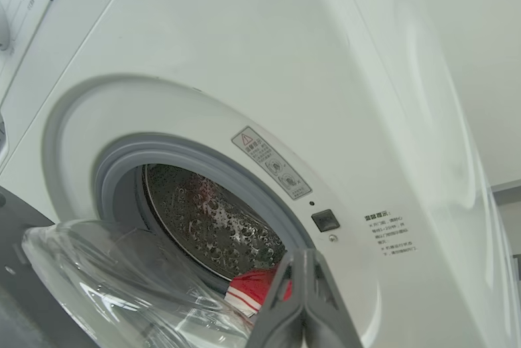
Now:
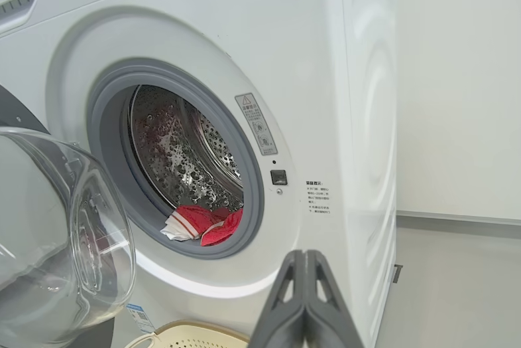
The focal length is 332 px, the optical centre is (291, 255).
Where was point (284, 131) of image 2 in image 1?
[307, 159]
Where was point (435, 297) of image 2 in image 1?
out of view
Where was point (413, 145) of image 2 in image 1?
[494, 105]
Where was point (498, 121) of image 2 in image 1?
out of view
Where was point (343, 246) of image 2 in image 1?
[452, 289]
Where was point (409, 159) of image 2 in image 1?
[495, 124]
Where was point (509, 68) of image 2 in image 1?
out of view
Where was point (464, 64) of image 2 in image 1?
out of view
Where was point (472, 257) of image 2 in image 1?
out of view
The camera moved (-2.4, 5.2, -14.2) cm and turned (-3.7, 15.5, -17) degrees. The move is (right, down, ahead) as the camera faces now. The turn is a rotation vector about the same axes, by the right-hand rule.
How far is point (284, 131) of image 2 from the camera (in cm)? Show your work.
In image 1: (307, 159)
Lens distortion: small
Without the rotation = (307, 159) rotated by (3.7, -15.5, 17) degrees = (249, 130)
Shift in x = 249 - 284 = -35 px
Pixels from centre = 249 - 291 = -42 px
Depth = (focal length * move right - pixels from centre * move ahead) / shift = (332 * (-2.4) - (-42) * (-14.2)) / (-35) = (-796.8 - 596.4) / (-35) = -1393.2 / (-35) = 39.8 cm
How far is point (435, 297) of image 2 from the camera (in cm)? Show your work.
In image 1: out of view, so can't triangulate
Depth by eye: about 89.0 cm
